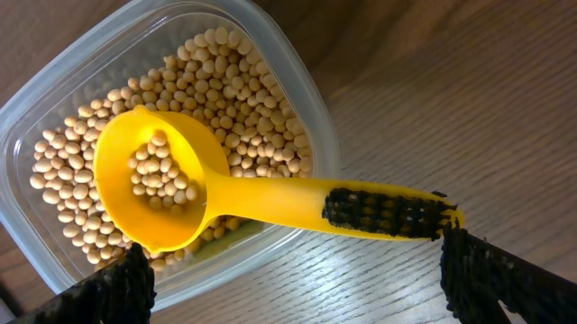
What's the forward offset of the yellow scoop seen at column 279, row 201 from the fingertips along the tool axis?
Roughly 2.8 centimetres
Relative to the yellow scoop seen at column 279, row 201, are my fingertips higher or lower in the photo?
Lower
